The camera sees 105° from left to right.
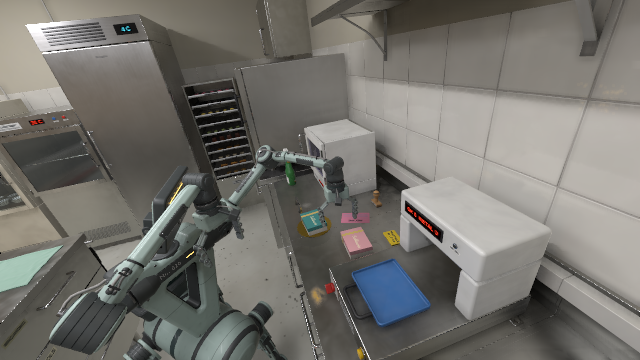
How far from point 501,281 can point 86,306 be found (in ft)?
2.73

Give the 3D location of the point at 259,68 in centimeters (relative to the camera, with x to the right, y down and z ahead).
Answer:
(-35.4, -65.2, 144.9)

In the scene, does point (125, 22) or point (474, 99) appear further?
point (125, 22)

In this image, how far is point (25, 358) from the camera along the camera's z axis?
3.057 feet

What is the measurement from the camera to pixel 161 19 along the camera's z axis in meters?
2.51

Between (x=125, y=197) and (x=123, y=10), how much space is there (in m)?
1.81

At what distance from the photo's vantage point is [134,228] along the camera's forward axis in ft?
8.74

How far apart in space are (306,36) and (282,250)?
6.279ft

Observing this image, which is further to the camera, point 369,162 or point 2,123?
point 2,123

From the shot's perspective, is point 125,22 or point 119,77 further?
point 119,77

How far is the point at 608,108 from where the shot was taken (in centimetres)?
47.3

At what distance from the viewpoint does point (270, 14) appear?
200.5 centimetres

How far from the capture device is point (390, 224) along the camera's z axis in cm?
106.8

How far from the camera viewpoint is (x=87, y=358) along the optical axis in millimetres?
1189

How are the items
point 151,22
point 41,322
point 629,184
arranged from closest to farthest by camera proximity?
point 629,184, point 41,322, point 151,22

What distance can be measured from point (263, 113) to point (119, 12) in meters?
2.17

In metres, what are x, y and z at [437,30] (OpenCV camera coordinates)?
(0.388, -0.494, 0.819)

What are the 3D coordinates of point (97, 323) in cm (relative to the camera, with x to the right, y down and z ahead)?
(-38.6, 24.9, 43.0)

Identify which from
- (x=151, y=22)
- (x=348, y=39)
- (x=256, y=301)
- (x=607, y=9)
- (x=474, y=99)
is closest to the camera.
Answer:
(x=607, y=9)

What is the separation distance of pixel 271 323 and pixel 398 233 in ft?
3.91

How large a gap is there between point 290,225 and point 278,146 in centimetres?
69.4

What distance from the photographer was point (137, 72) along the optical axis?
1.99m

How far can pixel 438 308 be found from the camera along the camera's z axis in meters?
0.64
